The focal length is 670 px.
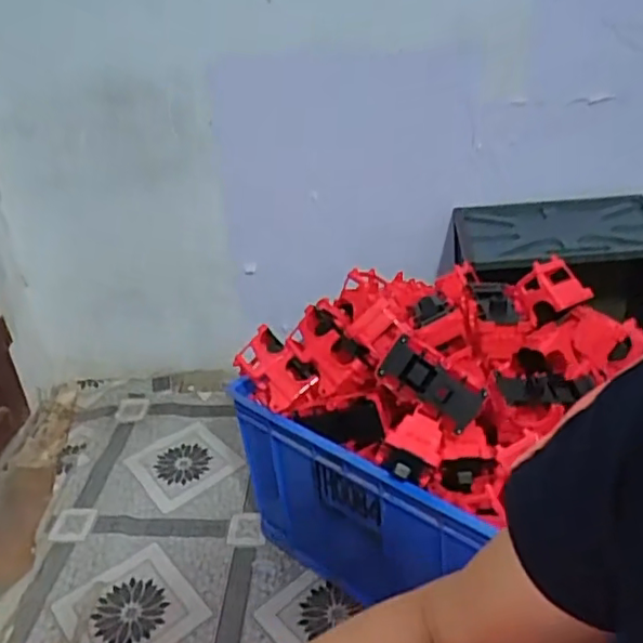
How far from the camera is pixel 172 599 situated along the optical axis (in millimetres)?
1196

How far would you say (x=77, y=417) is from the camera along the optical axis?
167.7 centimetres

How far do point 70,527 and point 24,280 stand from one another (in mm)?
648

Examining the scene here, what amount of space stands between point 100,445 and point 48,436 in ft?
0.524

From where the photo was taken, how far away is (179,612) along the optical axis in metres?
1.171

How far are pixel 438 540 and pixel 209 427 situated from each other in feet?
2.722

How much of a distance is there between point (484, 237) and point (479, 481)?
2.125ft

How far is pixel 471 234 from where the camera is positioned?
1.464 metres

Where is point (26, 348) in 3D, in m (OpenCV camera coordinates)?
(-0.781, 0.070, 1.767)

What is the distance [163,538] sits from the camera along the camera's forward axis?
1324 millimetres

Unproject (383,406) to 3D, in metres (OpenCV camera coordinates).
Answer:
(0.097, 0.132, 1.038)

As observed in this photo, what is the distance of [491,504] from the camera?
909mm

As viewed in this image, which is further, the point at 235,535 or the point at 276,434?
the point at 235,535

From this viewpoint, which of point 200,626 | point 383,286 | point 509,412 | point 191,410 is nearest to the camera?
point 509,412

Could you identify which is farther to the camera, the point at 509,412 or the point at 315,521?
the point at 315,521

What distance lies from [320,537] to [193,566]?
0.268 m

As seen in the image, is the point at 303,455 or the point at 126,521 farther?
the point at 126,521

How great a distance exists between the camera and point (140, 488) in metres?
1.438

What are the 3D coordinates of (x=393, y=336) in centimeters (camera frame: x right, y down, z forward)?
(11.5, 2.3, 106.7)

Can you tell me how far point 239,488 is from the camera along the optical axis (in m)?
1.448

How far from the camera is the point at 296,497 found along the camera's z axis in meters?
1.182

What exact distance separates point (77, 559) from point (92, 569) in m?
0.045

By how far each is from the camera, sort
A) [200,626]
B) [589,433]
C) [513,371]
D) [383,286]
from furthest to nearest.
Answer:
[383,286] → [200,626] → [513,371] → [589,433]
